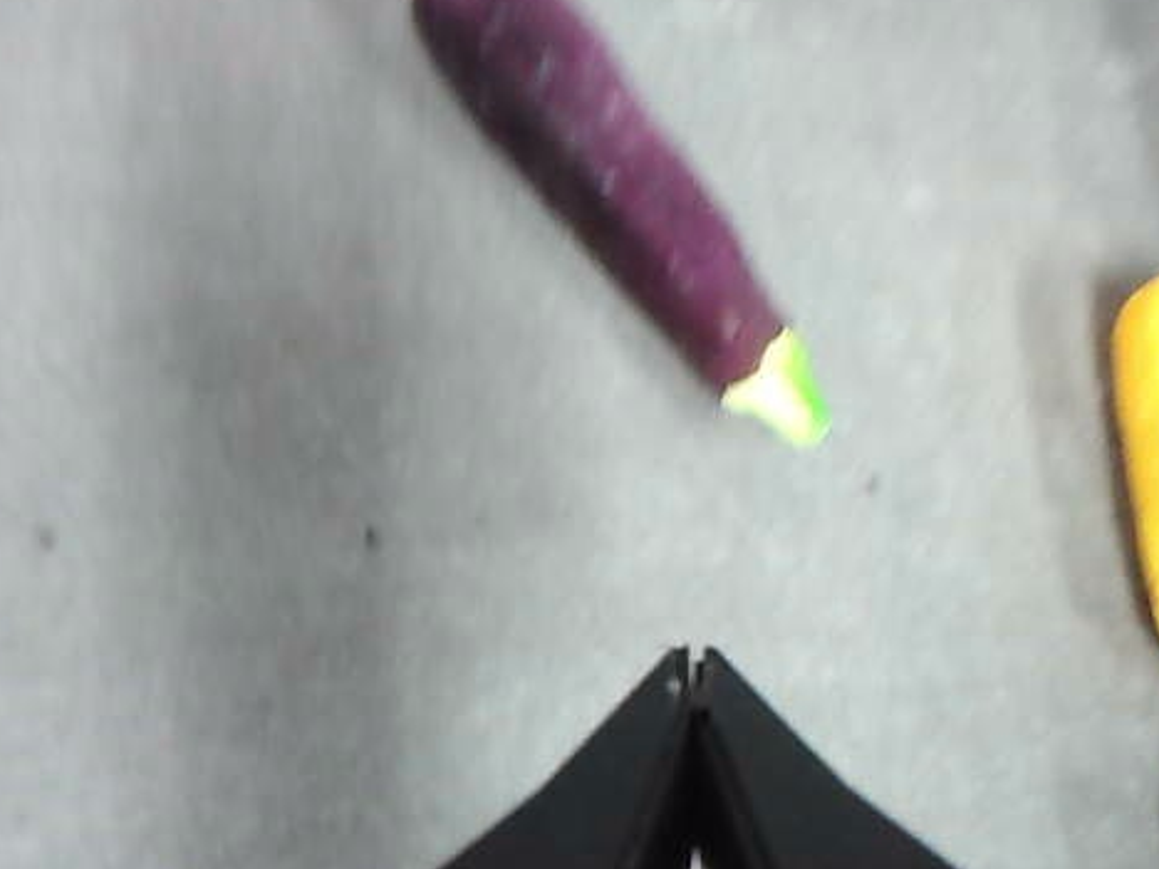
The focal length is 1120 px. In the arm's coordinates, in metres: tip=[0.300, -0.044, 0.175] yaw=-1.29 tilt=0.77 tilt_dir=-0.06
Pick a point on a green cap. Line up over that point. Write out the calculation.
Green cap: at (781, 394)
Going straight down, the gripper lands at: (494, 789)
Gap right in the image ≈ 0.069 m
Gap up in the image ≈ 0.102 m
Image right, in the arm's axes = (cos(yaw), sin(yaw)) = (cos(-1.29), sin(-1.29)) = (0.277, -0.961)
Image up, in the arm's axes = (-sin(yaw), cos(yaw)) = (0.961, 0.277)
Move = gap right × image right + gap up × image up = 0.069 × (0.277, -0.961) + 0.102 × (0.961, 0.277) = (0.117, -0.038) m
Target = tip + move = (0.300, -0.044) + (0.117, -0.038) = (0.417, -0.082) m
Distance to move = √(0.117² + (-0.038)²) = 0.123 m
Lined up before moving (within 0.02 m)? 0.123 ≥ 0.02, so no
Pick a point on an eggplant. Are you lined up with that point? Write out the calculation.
Eggplant: at (528, 63)
Going straight down, the gripper lands at: (494, 789)
Gap right in the image ≈ -0.006 m (measured in the arm's xy plane; from this camera angle, the point appears right of the landing spot)
Gap up in the image ≈ 0.186 m
Image right, in the arm's axes = (cos(yaw), sin(yaw)) = (cos(-1.29), sin(-1.29)) = (0.277, -0.961)
Image up, in the arm's axes = (-sin(yaw), cos(yaw)) = (0.961, 0.277)
Move = gap right × image right + gap up × image up = -0.006 × (0.277, -0.961) + 0.186 × (0.961, 0.277) = (0.177, 0.057) m
Target = tip + move = (0.300, -0.044) + (0.177, 0.057) = (0.477, 0.013) m
Distance to move = √(0.177² + 0.057²) = 0.186 m
Lined up (within 0.02 m)? 0.186 ≥ 0.02, so no
